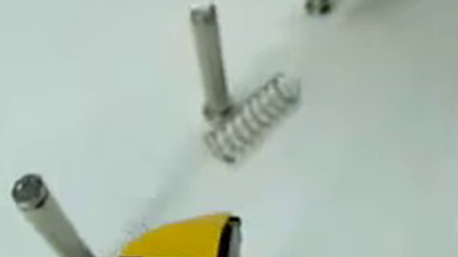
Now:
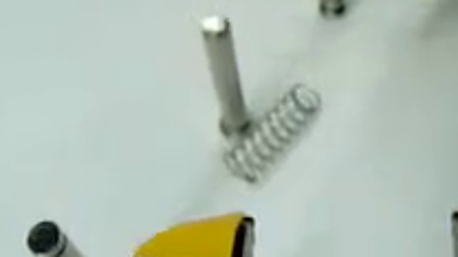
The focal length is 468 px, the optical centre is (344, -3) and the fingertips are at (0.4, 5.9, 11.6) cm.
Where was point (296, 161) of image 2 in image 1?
[276, 146]
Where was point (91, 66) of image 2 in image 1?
[83, 53]
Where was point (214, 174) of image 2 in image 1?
[195, 154]
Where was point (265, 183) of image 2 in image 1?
[243, 164]
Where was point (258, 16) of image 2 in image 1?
[247, 11]
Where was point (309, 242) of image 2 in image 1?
[293, 234]
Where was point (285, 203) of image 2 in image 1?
[267, 190]
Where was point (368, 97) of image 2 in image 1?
[350, 91]
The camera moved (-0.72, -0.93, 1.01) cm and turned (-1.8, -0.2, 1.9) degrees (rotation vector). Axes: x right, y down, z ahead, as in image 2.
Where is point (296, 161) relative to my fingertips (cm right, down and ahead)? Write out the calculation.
Match in image 1: (276, 146)
Lens distortion: small
Without the rotation = (276, 146) rotated by (1.8, 0.2, -1.9) degrees = (283, 132)
Shift in y = 132 - 161 = -29 px
Pixels from centre = 132 - (-3) = 135 px
Depth = (focal length * move down - pixels from centre * move ahead) / shift = (468 * (-0.93) - 135 * 1.01) / (-29) = (-435.24 - 136.35) / (-29) = -571.59 / (-29) = 19.7 cm
Right of the camera ≈ -2.1 cm
Down from the camera ≈ 7.3 cm
Offset = (right, down, depth) - fingertips = (-2.1, 7.3, 19.7) - (0.4, 5.9, 11.6) = (-2.5, 1.4, 8.1) cm
If I closed now, would that point be between the fingertips? no
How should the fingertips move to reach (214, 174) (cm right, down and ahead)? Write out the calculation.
Match in image 1: (195, 154)
Lens distortion: large, but it has little effect on this depth
Without the rotation = (195, 154) rotated by (1.8, 0.2, -1.9) degrees = (203, 142)
Shift in y = 142 - 174 = -32 px
Pixels from centre = 142 - (-3) = 145 px
Depth = (focal length * move down - pixels from centre * move ahead) / shift = (468 * (-0.93) - 145 * 1.01) / (-32) = (-435.24 - 146.45) / (-32) = -581.69 / (-32) = 18.2 cm
Right of the camera ≈ -5.5 cm
Down from the camera ≈ 7.5 cm
Offset = (right, down, depth) - fingertips = (-5.5, 7.5, 18.2) - (0.4, 5.9, 11.6) = (-5.9, 1.6, 6.6) cm
If I closed now, would that point be between the fingertips? no
